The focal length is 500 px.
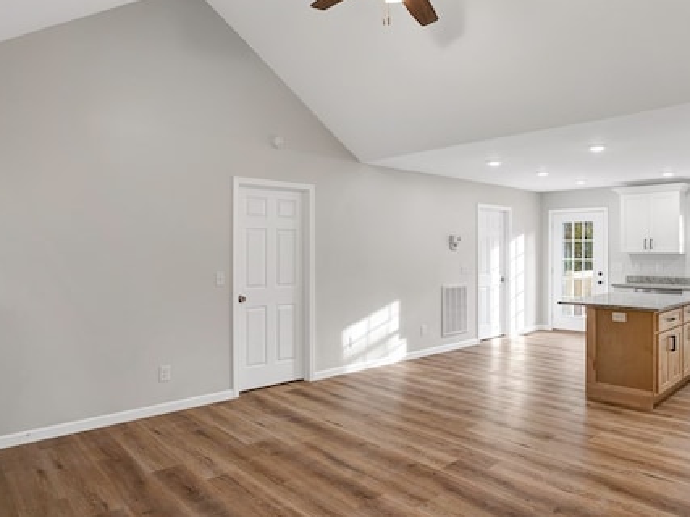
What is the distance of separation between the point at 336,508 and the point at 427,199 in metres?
4.53

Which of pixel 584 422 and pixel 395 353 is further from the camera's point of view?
pixel 395 353

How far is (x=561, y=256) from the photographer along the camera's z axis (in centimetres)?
832

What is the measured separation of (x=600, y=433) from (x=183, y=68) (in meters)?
4.65

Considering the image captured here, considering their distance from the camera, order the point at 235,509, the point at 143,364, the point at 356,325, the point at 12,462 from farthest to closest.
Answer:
1. the point at 356,325
2. the point at 143,364
3. the point at 12,462
4. the point at 235,509

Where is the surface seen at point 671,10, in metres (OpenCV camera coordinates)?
(1.91, -1.45, 2.70)

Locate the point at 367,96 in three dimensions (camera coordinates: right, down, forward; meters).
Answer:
(0.23, -1.55, 4.71)

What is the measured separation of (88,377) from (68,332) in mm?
397

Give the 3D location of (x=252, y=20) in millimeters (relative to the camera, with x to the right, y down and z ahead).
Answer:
(-814, -2159, 4557)

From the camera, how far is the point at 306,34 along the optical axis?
14.3 ft

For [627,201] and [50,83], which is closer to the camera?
[50,83]

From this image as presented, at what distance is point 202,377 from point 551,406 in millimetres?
3183

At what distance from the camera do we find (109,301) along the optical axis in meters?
4.26

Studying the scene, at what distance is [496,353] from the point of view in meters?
6.60

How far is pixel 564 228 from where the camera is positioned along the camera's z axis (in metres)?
8.31

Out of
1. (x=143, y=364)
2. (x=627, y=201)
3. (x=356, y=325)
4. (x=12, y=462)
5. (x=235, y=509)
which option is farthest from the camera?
(x=627, y=201)

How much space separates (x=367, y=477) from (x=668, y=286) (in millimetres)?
5741

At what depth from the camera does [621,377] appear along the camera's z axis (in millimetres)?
4266

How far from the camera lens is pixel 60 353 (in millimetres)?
4066

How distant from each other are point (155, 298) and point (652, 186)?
6645mm

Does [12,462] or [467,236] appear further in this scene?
[467,236]

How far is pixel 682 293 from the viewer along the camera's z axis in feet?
20.7

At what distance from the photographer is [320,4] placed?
2925 millimetres
